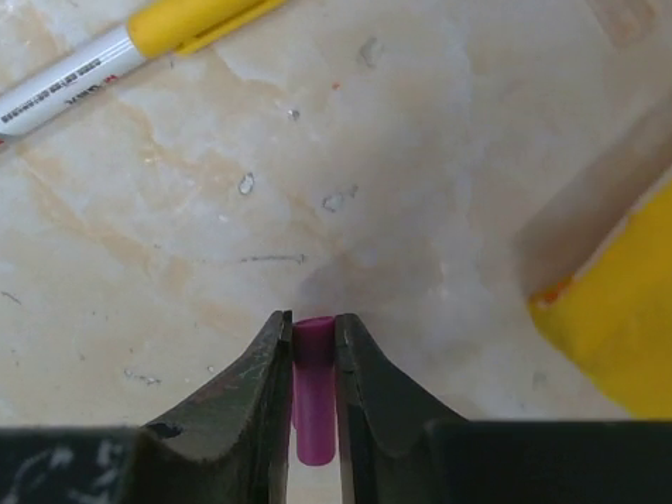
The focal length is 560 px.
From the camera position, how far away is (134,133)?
0.15 meters

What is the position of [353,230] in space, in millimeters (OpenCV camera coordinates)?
(5, -6, 153)

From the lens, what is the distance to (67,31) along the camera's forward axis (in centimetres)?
14.0

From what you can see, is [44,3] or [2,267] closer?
[44,3]

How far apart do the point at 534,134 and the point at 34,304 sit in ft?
0.49

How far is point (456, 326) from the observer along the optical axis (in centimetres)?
16.0

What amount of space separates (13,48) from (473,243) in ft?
0.44

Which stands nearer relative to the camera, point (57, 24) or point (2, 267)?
point (57, 24)

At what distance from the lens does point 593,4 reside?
0.13 meters

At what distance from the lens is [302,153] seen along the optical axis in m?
0.15

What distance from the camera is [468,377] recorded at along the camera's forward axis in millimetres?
164

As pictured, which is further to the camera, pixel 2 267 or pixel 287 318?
pixel 2 267

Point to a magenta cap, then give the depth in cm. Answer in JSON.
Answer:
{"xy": [314, 393], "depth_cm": 14.5}

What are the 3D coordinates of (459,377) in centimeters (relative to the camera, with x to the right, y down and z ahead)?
(3.6, 3.7, 16.4)

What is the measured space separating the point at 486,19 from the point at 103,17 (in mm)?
97

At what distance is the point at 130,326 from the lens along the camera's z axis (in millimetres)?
165

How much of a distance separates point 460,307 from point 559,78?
66mm

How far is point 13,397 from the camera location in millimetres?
174
